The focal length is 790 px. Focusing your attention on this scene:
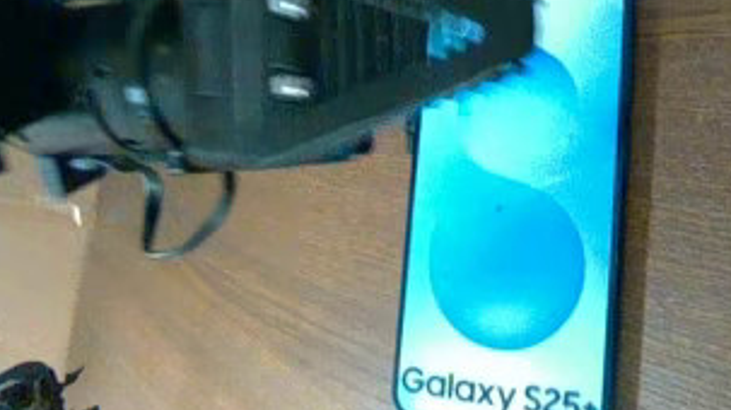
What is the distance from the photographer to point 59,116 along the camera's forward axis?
27.4 cm

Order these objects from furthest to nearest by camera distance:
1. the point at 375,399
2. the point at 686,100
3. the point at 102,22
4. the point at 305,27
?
the point at 375,399 → the point at 102,22 → the point at 686,100 → the point at 305,27

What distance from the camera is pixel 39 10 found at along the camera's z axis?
26.3 centimetres

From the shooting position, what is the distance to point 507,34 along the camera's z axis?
0.752 feet

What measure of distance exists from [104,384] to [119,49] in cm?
58.4

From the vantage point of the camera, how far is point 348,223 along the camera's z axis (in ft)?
1.341

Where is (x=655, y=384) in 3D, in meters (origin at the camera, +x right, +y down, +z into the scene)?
(0.088, 0.054, 0.236)

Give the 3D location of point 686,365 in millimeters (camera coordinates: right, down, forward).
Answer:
(95, 47, 227)

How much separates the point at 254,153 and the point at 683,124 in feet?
0.430

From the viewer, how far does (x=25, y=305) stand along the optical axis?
2.865ft

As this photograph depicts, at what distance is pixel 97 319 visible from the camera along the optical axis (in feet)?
2.733

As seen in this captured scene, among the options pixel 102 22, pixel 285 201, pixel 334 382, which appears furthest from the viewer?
pixel 285 201

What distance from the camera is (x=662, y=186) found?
0.789 ft

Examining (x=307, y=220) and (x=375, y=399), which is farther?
(x=307, y=220)

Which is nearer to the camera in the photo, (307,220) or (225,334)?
(307,220)

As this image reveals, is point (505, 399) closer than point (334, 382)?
Yes

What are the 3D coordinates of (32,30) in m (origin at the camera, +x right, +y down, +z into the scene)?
(-0.109, -0.059, 0.266)

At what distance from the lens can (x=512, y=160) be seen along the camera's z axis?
0.896 feet

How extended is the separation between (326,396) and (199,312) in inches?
7.96

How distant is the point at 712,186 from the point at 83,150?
0.690 ft

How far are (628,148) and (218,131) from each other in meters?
0.132

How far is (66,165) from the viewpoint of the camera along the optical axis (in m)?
0.296

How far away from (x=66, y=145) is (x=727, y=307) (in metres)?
0.223
